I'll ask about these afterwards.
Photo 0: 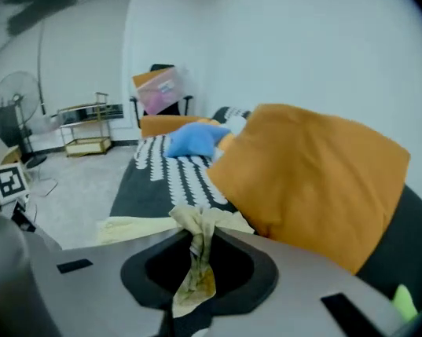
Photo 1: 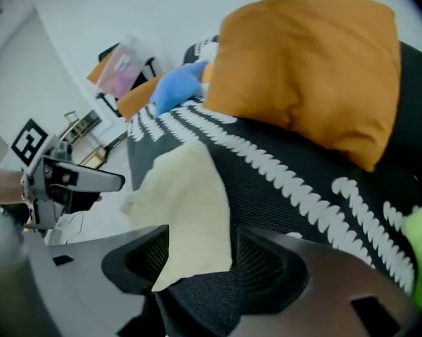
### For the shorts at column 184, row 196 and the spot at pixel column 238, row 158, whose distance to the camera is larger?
The farther one is the spot at pixel column 238, row 158.

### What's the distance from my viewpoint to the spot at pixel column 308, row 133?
About 0.195 m.

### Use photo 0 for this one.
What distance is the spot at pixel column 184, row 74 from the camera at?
Close to 1.029 m.

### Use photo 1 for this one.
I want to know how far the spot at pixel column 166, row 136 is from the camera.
The depth is 0.359 m.

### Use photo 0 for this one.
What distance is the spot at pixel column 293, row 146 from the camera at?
Looks like 0.240 m.

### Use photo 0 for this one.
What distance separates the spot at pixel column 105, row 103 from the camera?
About 1.156 m from the camera.

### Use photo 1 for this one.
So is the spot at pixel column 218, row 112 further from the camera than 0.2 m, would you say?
yep

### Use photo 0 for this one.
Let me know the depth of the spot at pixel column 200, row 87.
Approximately 1.388 m.

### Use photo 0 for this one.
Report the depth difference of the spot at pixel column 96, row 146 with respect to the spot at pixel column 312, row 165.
It's 0.877 m farther away.

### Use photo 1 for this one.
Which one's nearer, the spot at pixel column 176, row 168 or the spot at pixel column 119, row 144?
The nearer one is the spot at pixel column 176, row 168.

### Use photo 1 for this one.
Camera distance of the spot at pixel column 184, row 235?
About 0.152 m.

